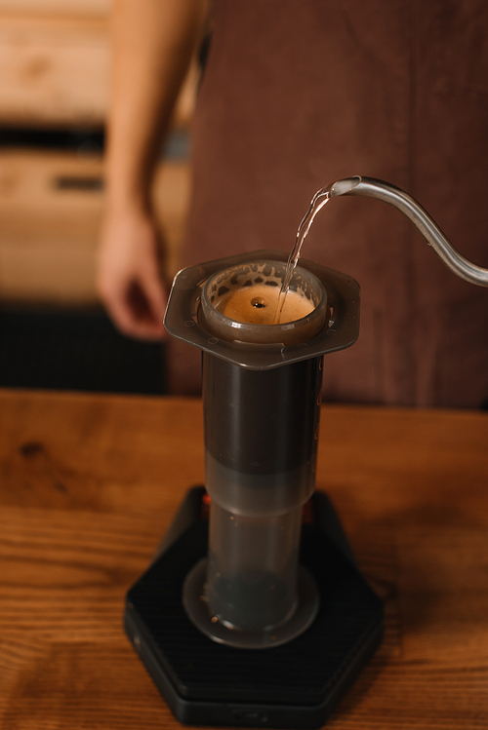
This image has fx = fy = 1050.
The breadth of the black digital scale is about 15.5 cm.
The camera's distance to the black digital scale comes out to 62.6 cm.
